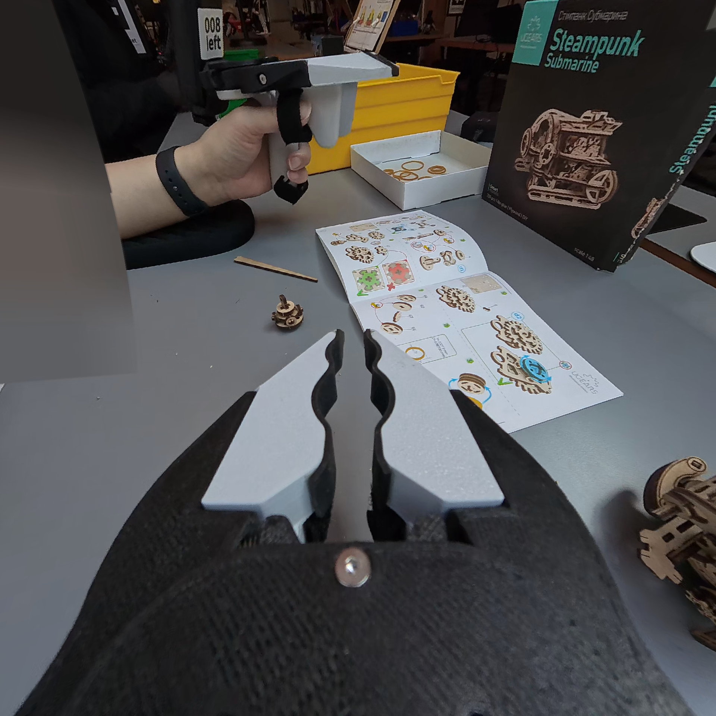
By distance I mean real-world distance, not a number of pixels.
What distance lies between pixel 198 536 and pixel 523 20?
454mm

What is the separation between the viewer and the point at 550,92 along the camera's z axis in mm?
276

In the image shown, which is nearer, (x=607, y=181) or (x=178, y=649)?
(x=178, y=649)

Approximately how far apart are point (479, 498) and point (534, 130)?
383mm

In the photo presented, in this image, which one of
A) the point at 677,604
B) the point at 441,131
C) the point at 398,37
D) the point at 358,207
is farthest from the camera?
the point at 398,37

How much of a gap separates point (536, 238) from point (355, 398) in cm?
28.2

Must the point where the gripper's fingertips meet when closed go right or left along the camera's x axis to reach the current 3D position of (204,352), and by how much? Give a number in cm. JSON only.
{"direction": "left", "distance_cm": 12.1}

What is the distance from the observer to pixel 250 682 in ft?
0.13

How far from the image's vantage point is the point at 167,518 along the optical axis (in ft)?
0.20

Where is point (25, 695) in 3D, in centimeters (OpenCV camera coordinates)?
(-13.1, 13.4, 11.9)

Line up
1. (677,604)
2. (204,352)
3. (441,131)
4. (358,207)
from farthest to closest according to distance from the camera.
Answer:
(441,131) > (358,207) > (204,352) > (677,604)

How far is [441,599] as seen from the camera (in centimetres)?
4.6

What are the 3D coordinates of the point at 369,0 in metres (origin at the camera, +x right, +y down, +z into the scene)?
(0.036, -1.172, 0.985)

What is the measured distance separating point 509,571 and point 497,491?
0.73 inches

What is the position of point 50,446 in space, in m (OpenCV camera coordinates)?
(-0.195, 0.056, 0.191)

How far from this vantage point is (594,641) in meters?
0.04

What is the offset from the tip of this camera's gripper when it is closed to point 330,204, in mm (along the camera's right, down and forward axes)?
(-36, -199, 262)

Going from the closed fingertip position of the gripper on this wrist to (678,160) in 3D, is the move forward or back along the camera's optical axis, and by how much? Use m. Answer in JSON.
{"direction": "forward", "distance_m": 0.058}

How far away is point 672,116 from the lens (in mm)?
204

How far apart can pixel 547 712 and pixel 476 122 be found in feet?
2.41

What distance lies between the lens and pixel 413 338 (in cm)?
23.5

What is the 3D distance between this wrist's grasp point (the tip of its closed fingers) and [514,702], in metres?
0.13

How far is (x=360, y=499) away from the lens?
16.2 centimetres

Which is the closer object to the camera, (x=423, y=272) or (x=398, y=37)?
(x=423, y=272)

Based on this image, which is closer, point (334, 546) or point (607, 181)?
point (334, 546)

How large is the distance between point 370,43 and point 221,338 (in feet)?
3.89

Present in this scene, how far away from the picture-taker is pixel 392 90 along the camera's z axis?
446 mm
